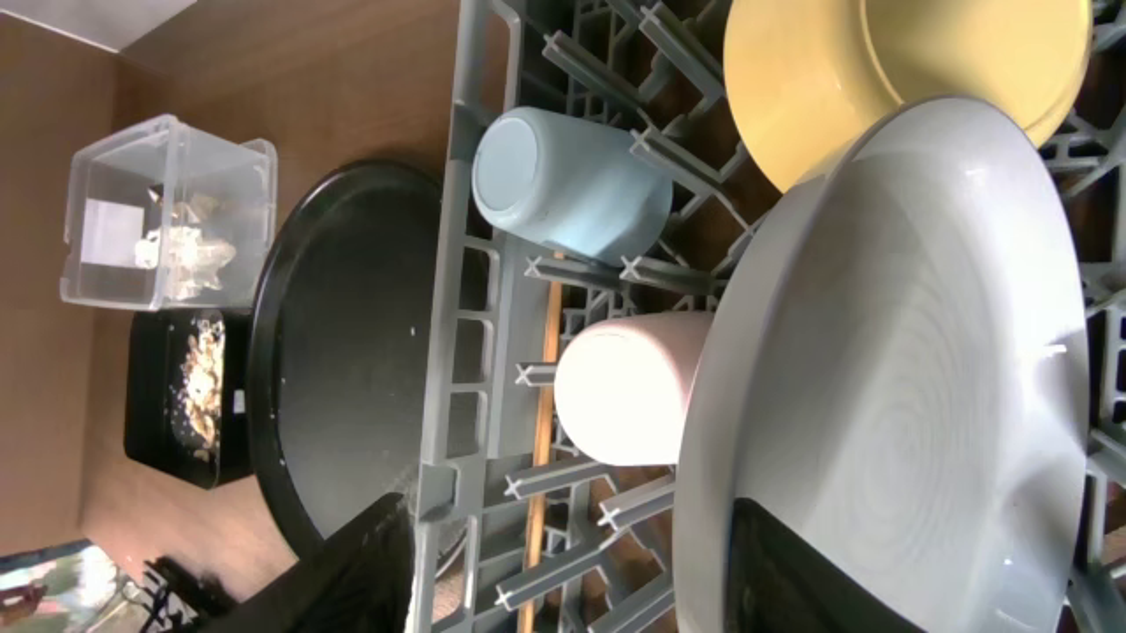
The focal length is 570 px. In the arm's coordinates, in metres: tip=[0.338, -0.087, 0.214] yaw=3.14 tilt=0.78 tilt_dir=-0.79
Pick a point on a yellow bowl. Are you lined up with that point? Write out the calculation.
Yellow bowl: pixel (831, 60)
Spot straight below the gripper: (822, 425)
Gap right in the image ≈ 0.029 m
Gap up in the image ≈ 0.118 m
Image right, in the arm's axes = (cos(yaw), sin(yaw)) = (cos(3.14), sin(3.14)) = (-1.000, 0.002)
Image up, in the arm's axes = (-sin(yaw), cos(yaw)) = (-0.002, -1.000)
Move = gap right × image right + gap up × image up = 0.029 × (-1.000, 0.002) + 0.118 × (-0.002, -1.000) = (-0.029, -0.118) m
Target = tip + move = (0.338, -0.087) + (-0.029, -0.118) = (0.309, -0.205) m
Length of the move = √((-0.029)² + (-0.118)²) = 0.122 m
Lined up (within 0.02 m)? 0.122 ≥ 0.02, so no
